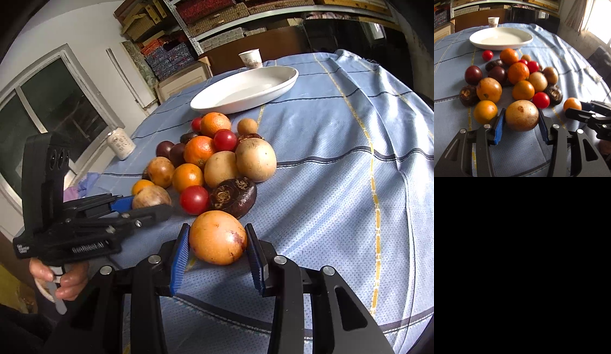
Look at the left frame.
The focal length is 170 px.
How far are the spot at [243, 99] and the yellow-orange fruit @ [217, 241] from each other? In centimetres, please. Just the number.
23
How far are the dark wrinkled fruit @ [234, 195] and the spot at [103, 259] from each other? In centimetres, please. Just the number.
20
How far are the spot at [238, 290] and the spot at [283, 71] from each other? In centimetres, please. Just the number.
44
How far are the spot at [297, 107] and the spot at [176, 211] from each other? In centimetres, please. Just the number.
24
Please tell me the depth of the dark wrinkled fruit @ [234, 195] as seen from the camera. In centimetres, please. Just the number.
15
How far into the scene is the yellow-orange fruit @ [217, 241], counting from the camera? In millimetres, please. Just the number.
102
